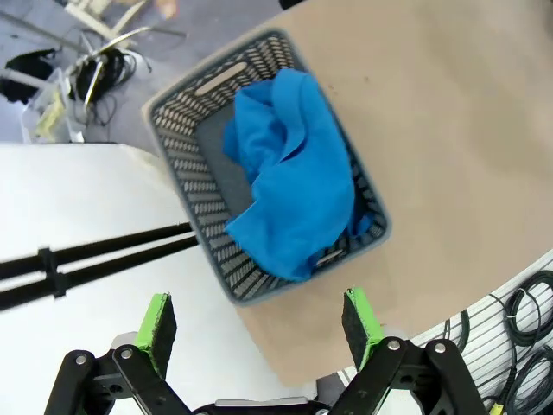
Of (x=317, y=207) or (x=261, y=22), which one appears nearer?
(x=317, y=207)

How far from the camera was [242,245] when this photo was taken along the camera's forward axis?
320mm

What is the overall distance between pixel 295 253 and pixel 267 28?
283 millimetres

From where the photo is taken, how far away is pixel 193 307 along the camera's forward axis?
802 mm

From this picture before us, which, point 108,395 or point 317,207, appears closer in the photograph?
point 108,395

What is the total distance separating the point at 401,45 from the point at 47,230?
0.954m

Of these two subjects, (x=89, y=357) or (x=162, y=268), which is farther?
(x=162, y=268)

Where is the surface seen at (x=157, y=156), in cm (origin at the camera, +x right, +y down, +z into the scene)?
(-61.3, -26.5, 153.1)

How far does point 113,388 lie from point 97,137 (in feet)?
6.275

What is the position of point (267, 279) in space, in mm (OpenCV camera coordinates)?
(-13, 105, 455)

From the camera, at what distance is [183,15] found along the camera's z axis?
4.849 feet

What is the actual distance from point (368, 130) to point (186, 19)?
152.0 cm

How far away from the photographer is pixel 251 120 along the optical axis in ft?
1.269

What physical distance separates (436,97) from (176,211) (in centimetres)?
120.9

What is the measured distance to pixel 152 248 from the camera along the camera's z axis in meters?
0.548

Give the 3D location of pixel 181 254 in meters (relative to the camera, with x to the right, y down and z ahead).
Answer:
(-0.284, 0.138, 0.901)

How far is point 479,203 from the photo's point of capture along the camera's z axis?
1.390 ft

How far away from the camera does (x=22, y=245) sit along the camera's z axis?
1.997ft

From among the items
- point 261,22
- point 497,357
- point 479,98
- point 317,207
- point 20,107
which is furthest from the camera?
point 20,107

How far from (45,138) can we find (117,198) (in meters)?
1.025

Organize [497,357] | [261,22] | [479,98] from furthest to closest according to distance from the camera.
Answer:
[261,22] > [497,357] > [479,98]

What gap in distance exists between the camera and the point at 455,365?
8.3 cm

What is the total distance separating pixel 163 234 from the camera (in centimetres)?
60.5
